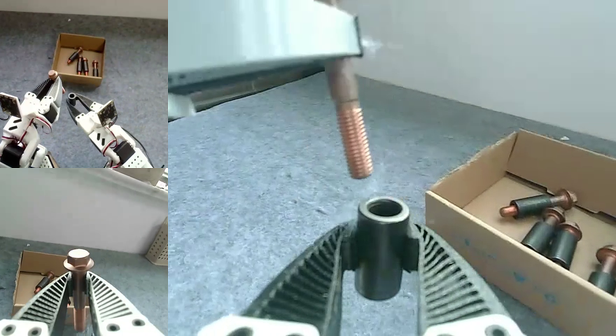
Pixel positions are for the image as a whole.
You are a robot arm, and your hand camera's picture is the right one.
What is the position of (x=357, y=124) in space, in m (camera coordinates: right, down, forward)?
(-0.015, -0.016, 0.115)

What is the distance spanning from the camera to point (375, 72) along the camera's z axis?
0.67 metres

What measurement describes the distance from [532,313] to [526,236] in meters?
0.06

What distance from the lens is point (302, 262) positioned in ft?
0.31

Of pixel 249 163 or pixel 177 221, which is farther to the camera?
pixel 249 163

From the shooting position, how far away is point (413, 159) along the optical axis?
405 mm

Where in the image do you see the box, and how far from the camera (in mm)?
(497, 266), 233 mm

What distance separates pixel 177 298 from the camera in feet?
0.82

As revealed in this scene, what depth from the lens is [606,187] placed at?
288 mm

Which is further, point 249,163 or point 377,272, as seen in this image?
point 249,163

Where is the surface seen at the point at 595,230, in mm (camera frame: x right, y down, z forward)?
(175, 56, 283)

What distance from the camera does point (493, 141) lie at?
17.04 inches

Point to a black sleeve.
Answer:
(380,245)

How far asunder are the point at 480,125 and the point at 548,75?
0.366 feet

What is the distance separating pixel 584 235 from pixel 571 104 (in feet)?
0.73

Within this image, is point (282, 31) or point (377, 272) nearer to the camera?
point (282, 31)

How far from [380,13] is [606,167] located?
0.47 meters

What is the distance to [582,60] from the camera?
0.40 metres

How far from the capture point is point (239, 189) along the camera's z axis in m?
0.37
